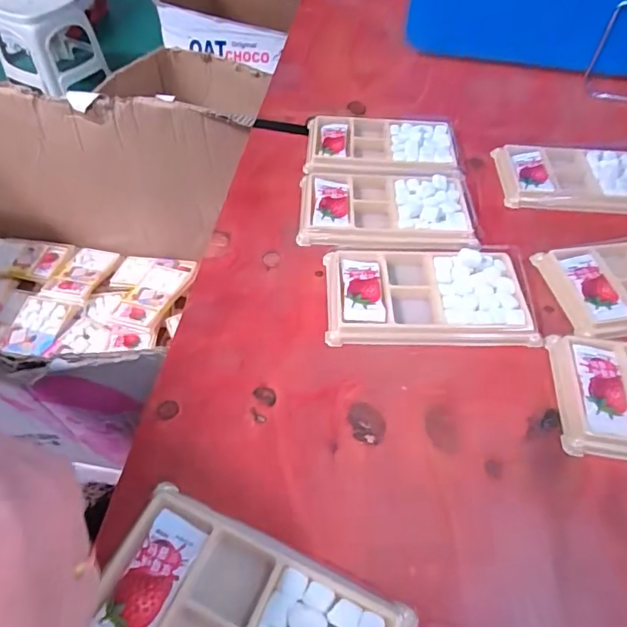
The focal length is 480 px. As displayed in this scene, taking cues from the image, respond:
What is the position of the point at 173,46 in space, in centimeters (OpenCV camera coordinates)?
(-44.0, -83.6, 149.2)

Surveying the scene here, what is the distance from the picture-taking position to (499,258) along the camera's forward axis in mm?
347

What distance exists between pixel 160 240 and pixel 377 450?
0.66 meters

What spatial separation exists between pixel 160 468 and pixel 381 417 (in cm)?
12.6

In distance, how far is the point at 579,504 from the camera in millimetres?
248

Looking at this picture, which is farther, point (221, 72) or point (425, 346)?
point (221, 72)

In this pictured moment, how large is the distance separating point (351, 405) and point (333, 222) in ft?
0.50

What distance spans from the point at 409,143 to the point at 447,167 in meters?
0.05

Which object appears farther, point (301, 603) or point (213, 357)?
point (213, 357)

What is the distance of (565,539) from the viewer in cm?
23.7

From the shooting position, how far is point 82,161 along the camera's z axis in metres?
0.72

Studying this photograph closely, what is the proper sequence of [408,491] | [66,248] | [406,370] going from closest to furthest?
[408,491] < [406,370] < [66,248]

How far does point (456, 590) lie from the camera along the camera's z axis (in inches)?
8.75

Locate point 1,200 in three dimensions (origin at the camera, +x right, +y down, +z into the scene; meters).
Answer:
(-0.510, -0.185, 0.778)

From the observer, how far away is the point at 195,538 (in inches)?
8.87

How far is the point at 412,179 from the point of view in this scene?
399mm

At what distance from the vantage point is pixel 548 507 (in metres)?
0.25

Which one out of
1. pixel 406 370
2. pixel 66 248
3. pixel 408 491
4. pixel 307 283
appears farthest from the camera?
pixel 66 248

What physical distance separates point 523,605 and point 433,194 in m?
0.29

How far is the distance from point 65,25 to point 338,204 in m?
2.14

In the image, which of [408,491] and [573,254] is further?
[573,254]

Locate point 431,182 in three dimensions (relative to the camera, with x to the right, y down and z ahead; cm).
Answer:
(9.8, -10.8, 39.4)

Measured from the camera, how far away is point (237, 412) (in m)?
0.28
